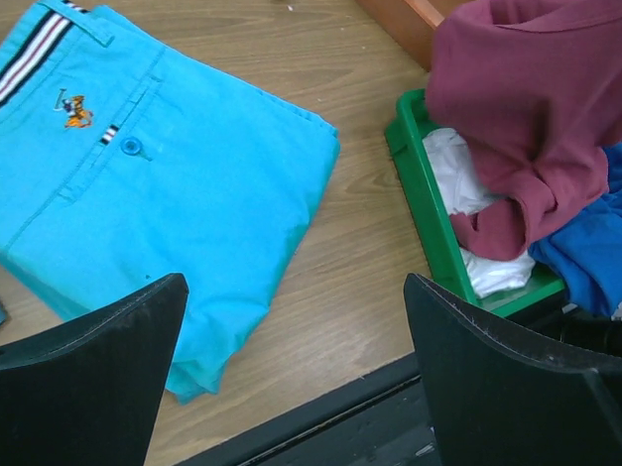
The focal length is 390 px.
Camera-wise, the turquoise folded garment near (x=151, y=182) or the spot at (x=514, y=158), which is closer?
The turquoise folded garment near (x=151, y=182)
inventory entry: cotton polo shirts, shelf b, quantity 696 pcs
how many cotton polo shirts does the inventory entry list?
it lists 696 pcs.
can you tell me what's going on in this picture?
a gripper is over a wooden surface with a folded turquoise garment on the left and a green bin of cloths on the right.
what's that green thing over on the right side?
it's a green bin with some cloth in it.
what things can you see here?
folded turquoise shirt, green bin, maroon, white and blue cloths, wooden surface, black gripper fingers
